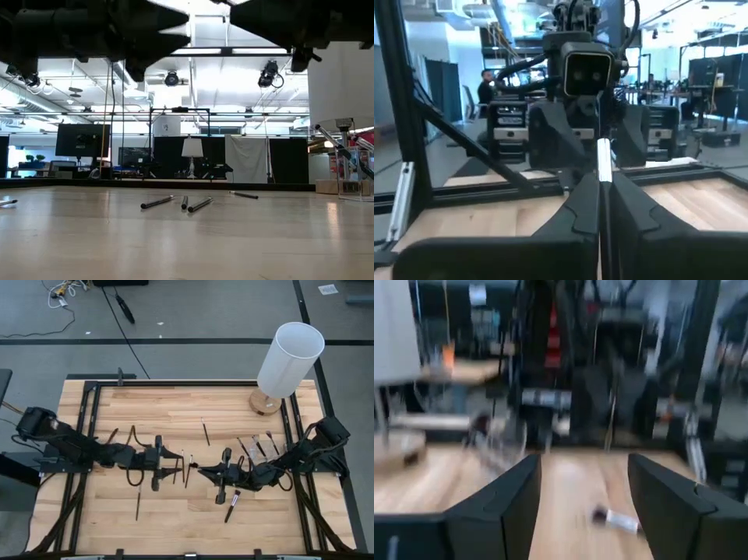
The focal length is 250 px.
measured depth of the thin brush seen at (x=602, y=175) ... 0.10 meters
camera range to the spot at pixel (x=747, y=76) ... 4.26 meters
the spot at pixel (x=664, y=110) camera depth ... 0.25 meters
the spot at pixel (x=726, y=74) ↔ the thin brush seen at (x=602, y=175) distance ... 5.04 meters
camera range to the spot at pixel (x=726, y=74) ... 4.12 meters
the spot at pixel (x=376, y=60) depth beyond the spot at pixel (x=415, y=208) ... 4.19 meters
